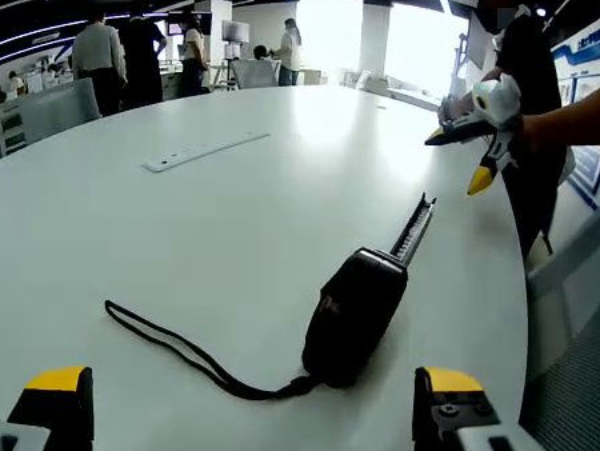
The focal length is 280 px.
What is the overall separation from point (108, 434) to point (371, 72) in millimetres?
6216

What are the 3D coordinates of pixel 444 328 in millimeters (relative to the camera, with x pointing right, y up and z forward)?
(145, -98, 235)

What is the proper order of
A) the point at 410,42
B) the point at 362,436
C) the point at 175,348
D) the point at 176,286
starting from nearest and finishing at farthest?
the point at 362,436, the point at 175,348, the point at 176,286, the point at 410,42

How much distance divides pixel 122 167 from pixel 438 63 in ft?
18.988

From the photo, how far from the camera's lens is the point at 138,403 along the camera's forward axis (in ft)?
0.463

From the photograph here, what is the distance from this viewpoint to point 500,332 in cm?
23.3

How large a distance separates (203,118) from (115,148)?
30.1cm

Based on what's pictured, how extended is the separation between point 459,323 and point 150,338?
0.956 ft

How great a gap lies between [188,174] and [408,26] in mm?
6040

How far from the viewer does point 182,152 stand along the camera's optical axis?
50.6 centimetres

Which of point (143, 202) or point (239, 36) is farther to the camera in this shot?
point (239, 36)

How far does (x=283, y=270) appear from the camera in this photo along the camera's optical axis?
27.7 cm

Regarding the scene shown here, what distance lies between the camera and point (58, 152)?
0.500 meters

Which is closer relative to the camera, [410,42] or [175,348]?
[175,348]

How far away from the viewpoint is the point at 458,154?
0.822m

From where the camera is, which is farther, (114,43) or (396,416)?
(114,43)

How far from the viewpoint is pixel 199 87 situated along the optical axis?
8.780 ft

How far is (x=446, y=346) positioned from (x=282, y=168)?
0.374 metres

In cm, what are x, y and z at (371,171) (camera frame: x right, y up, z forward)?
(14.1, 10.6, 52.9)

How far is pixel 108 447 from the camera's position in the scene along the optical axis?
0.106 m

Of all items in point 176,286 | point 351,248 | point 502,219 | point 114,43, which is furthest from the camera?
point 114,43

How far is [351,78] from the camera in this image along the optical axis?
17.288ft

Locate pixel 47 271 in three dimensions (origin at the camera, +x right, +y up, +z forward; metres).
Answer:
(-0.279, -0.048, 0.212)
